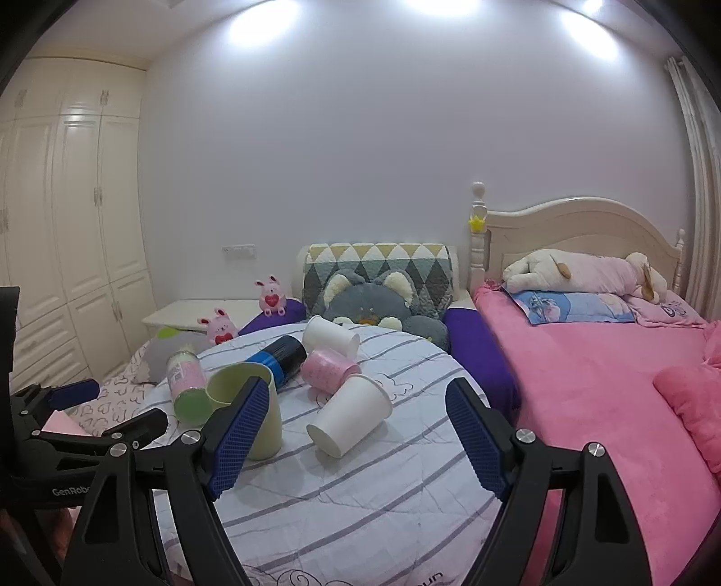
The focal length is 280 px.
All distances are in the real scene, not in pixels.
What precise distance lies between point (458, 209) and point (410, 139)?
0.397 meters

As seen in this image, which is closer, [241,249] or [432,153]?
[432,153]

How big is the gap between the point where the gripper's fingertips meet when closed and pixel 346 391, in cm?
19.5

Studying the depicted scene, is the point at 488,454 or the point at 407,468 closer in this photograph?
the point at 488,454

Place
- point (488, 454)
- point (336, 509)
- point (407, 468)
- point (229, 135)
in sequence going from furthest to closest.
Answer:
point (229, 135) → point (407, 468) → point (336, 509) → point (488, 454)

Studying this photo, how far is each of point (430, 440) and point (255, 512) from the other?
215 mm

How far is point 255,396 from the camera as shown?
100 mm

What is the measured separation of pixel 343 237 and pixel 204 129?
1.112m

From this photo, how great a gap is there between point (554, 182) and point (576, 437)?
3.967ft

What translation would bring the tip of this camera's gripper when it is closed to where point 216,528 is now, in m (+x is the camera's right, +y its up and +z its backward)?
(-0.033, -0.013, 0.087)

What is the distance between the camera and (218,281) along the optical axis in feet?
5.215

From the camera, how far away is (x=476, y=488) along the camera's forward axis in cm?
22.3

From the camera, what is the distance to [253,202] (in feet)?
4.436

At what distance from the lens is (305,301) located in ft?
4.081

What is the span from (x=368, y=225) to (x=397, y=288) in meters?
0.396

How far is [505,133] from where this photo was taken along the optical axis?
0.980m

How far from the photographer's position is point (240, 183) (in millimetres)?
1320

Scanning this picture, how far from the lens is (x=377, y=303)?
1.053m

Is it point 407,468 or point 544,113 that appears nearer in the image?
point 407,468

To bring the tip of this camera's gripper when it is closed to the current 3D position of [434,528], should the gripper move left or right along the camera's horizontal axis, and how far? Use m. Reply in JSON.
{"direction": "right", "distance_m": 0.071}

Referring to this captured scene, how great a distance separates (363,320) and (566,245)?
3.597 feet

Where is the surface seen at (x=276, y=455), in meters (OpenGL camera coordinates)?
(-0.095, -0.175, -0.289)

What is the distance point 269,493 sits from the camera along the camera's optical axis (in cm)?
23.5

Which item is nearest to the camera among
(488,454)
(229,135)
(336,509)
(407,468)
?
(488,454)

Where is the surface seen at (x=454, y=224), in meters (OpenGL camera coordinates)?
(0.464, 0.398, -1.213)

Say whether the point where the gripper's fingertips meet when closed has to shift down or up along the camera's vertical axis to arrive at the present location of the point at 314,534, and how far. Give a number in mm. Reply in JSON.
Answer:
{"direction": "down", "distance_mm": 170}

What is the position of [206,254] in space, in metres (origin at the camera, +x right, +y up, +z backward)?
(-0.935, 0.337, -1.533)
